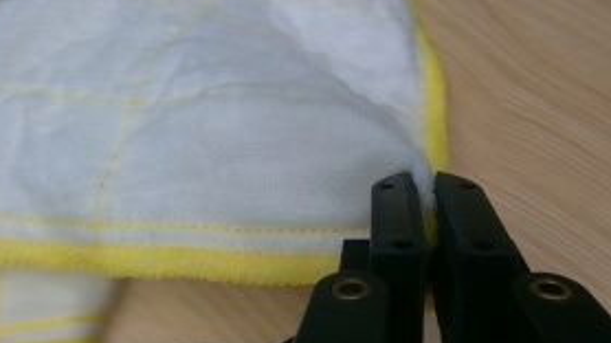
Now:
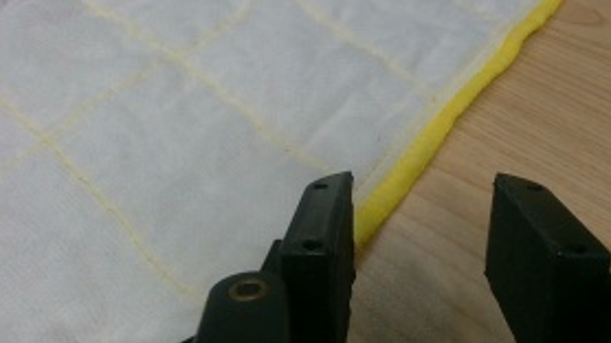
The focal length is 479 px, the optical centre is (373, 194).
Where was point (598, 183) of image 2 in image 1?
out of view
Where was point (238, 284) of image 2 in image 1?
on the gripper
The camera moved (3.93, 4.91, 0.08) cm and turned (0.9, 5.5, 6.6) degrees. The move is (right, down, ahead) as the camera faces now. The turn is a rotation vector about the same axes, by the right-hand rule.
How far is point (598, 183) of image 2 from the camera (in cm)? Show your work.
In image 1: out of view, so can't triangulate
Depth ≈ 14.3 cm
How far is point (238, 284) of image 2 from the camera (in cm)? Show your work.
In image 1: it moves with the camera, so can't triangulate
Depth ≈ 7.0 cm
